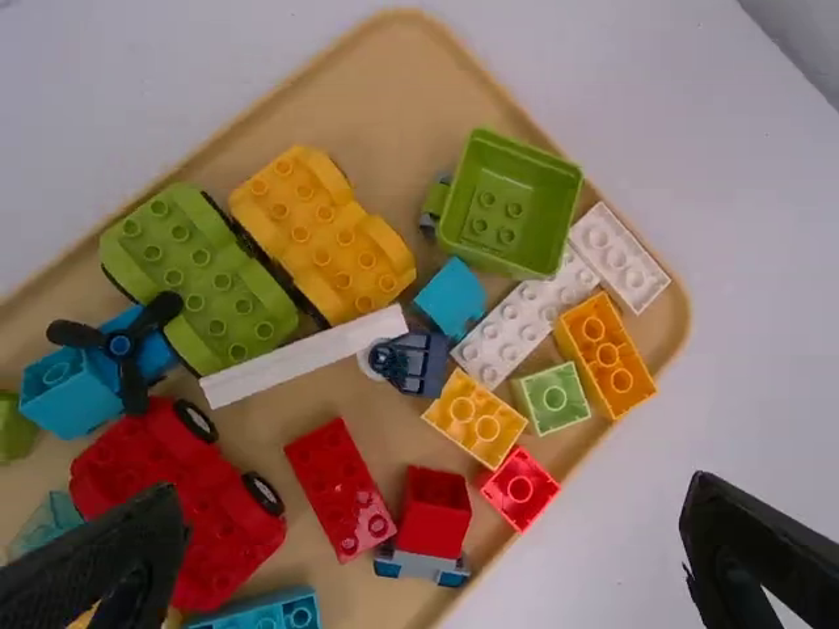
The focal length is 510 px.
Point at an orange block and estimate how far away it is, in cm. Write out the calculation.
Pixel: (590, 333)
Edges: (574, 308), (633, 405)
Size in the image = √((633 − 574)² + (405 − 308)²) = 114 px
True size ≈ 6.3 cm
Distance from the camera = focal length × true size / size in the image = 510 × 6.3 / 114 = 28.2 cm
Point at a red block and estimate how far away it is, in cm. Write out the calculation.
Pixel: (328, 464)
Edges: (312, 432), (370, 548)
Size in the image = √((370 − 312)² + (548 − 432)²) = 130 px
True size ≈ 6.4 cm
Distance from the camera = focal length × true size / size in the image = 510 × 6.4 / 130 = 25.1 cm
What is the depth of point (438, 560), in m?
0.255
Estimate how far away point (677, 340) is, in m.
0.311
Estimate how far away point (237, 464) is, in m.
0.264
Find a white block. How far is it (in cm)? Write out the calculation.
Pixel: (324, 347)
Edges: (206, 394), (403, 318)
Size in the image = √((403 − 206)² + (394 − 318)²) = 211 px
True size ≈ 9.5 cm
Distance from the camera = focal length × true size / size in the image = 510 × 9.5 / 211 = 23.0 cm
